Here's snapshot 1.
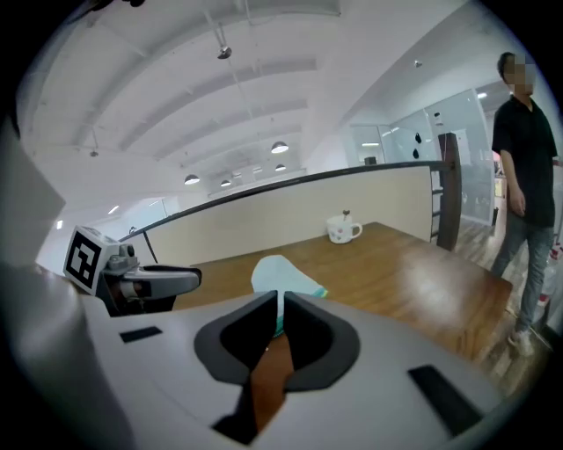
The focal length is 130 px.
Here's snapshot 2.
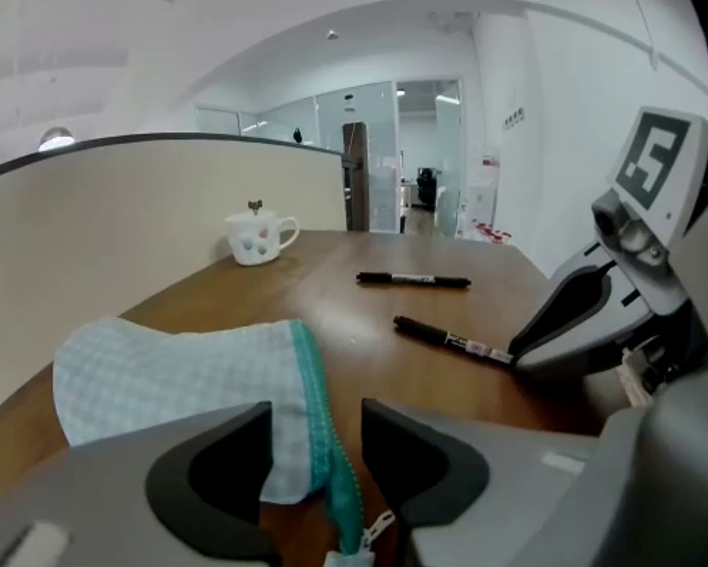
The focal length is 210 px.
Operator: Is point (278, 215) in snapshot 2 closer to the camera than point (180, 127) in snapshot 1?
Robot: Yes.
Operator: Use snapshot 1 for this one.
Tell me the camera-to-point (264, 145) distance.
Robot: 421 cm.
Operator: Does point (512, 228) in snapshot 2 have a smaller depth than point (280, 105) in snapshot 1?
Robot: Yes.
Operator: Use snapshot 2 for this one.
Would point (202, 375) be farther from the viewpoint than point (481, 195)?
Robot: No.
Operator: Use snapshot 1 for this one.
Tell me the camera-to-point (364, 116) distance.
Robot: 267 cm.
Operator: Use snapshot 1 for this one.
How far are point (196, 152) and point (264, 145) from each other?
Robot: 234 cm.
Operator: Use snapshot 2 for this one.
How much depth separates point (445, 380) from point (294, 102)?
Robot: 286 cm.
